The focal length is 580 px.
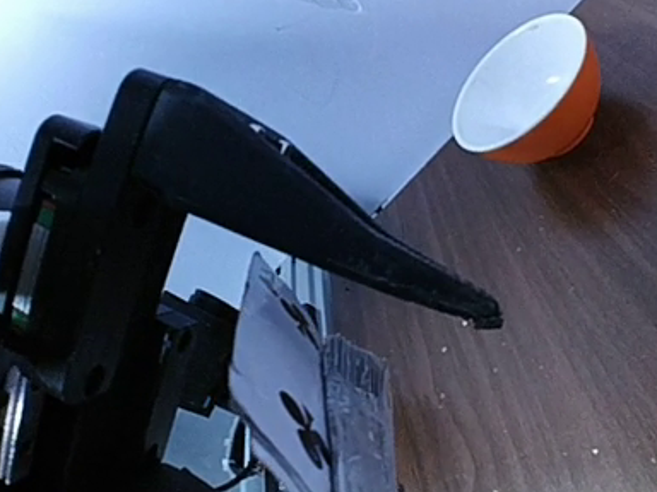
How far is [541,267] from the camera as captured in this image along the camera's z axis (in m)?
0.340

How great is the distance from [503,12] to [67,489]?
0.532m

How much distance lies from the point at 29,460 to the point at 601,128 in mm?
365

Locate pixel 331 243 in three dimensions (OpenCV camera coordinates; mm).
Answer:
(0, 0, 108)

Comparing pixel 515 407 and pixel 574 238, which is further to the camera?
pixel 574 238

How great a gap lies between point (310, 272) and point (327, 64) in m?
0.208

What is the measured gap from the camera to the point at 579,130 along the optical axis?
1.121 feet

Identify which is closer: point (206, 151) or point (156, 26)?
point (206, 151)

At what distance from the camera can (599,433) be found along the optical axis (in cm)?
24.8

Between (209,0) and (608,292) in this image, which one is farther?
(209,0)

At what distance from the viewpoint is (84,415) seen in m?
0.135

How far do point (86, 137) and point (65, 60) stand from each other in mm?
492

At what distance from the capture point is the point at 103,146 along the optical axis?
0.106 meters

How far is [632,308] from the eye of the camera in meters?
0.268

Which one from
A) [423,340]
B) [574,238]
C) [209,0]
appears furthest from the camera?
[209,0]

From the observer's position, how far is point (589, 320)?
0.289 metres

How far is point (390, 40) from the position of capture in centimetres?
52.8

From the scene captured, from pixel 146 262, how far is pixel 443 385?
10.81 inches

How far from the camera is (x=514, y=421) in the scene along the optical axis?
0.977ft

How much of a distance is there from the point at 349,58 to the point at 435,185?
0.500 feet

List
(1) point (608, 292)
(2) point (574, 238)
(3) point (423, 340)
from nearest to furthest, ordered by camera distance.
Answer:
(1) point (608, 292), (2) point (574, 238), (3) point (423, 340)

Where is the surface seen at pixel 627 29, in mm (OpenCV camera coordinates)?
(221, -159, 371)

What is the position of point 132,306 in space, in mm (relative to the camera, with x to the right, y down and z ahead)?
(-44, 14, 126)
